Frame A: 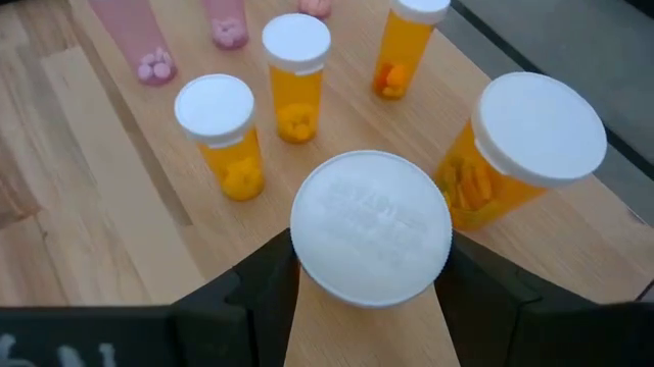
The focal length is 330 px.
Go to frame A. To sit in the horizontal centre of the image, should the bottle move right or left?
Right.

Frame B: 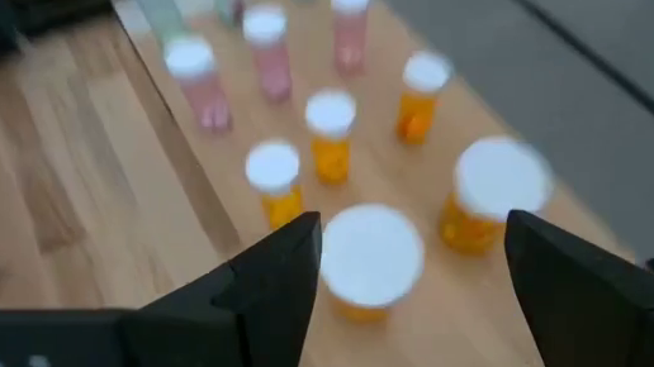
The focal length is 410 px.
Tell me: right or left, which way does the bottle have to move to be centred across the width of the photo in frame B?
Right.

